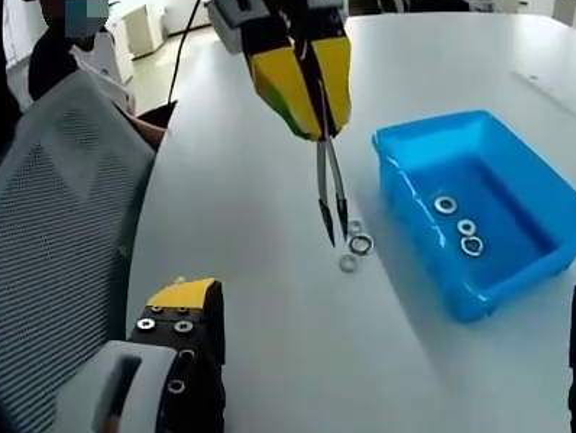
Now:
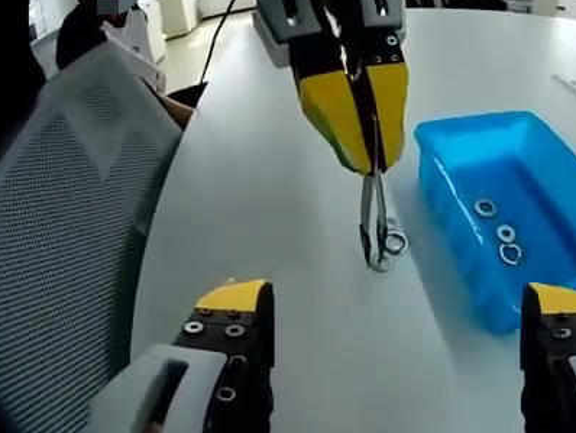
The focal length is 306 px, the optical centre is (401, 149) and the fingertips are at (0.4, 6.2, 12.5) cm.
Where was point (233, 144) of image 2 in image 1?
[202, 164]
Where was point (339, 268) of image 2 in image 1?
[305, 271]
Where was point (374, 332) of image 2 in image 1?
[344, 328]
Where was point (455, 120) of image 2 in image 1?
[413, 124]
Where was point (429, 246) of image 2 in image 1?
[393, 245]
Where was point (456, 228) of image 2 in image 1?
[418, 226]
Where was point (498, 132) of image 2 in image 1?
[455, 132]
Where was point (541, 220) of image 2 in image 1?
[502, 213]
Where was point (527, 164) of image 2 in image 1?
[485, 161]
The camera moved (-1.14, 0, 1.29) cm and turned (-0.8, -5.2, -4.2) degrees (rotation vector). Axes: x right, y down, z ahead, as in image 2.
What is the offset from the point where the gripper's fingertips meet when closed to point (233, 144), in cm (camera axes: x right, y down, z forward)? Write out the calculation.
Same point in image 1: (202, 164)
Lens distortion: too large to triangulate
Estimated depth ≈ 29.6 cm
Right of the camera ≈ -18.2 cm
Down from the camera ≈ -0.6 cm
Offset = (right, down, depth) − fingertips = (-18.2, -0.6, 29.6) − (0.4, 6.2, 12.5) = (-18.6, -6.8, 17.1) cm
Would closing now pinch that exact spot? no
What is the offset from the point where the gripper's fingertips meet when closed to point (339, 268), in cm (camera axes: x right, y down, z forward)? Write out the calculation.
Same point in image 1: (305, 271)
Lens distortion: too large to triangulate
Estimated depth ≈ 19.7 cm
Right of the camera ≈ -4.3 cm
Down from the camera ≈ 8.2 cm
Offset = (right, down, depth) − fingertips = (-4.3, 8.2, 19.7) − (0.4, 6.2, 12.5) = (-4.7, 2.0, 7.2) cm
Would closing now pinch that exact spot? no
